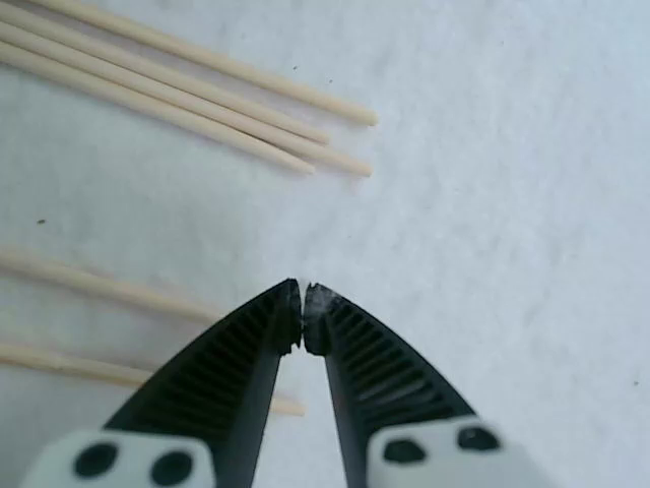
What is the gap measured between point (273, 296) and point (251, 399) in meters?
0.036

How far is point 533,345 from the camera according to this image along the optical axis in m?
0.198

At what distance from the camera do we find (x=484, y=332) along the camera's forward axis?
0.192 m

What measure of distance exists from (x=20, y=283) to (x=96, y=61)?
7.8 centimetres

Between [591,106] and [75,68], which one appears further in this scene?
[591,106]

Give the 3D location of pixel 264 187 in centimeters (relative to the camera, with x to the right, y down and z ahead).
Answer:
(-2.1, -1.9, 17.2)

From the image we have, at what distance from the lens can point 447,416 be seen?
0.280ft

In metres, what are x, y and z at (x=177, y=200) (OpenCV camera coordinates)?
(-0.050, -0.013, 0.162)

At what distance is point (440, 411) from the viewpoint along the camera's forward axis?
0.087 meters

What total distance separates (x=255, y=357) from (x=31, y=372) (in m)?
0.086

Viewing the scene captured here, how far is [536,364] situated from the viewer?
0.649 ft

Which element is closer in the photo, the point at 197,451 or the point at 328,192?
the point at 197,451

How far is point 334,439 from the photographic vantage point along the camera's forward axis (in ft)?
0.558

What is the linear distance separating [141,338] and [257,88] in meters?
0.099

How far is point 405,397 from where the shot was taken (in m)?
0.092

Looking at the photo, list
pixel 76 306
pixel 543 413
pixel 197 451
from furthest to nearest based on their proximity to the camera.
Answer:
pixel 543 413 > pixel 76 306 > pixel 197 451

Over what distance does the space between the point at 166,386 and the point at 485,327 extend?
14.1 centimetres

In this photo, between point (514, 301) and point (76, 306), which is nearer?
point (76, 306)

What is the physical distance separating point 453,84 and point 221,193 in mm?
111

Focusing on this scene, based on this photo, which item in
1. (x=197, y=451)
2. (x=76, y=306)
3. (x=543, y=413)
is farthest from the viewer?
(x=543, y=413)

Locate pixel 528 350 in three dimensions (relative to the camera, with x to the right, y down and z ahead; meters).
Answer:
(0.089, 0.048, 0.197)

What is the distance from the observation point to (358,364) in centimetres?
10.2

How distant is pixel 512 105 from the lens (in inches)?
8.21
